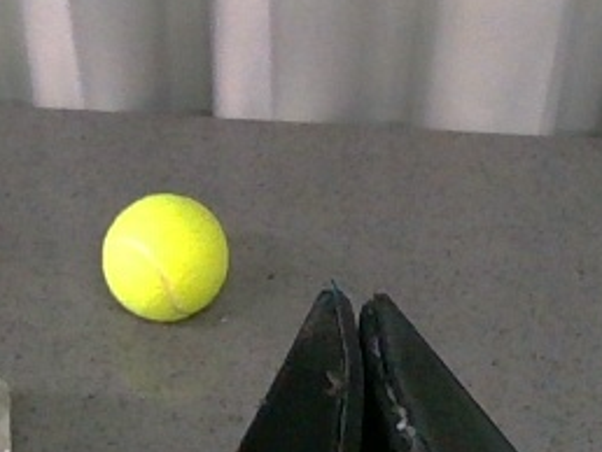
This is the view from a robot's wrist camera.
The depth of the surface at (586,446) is 46.4 cm.
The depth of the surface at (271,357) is 50.1 cm.
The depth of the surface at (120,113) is 69.9 cm.
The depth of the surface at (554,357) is 51.1 cm.
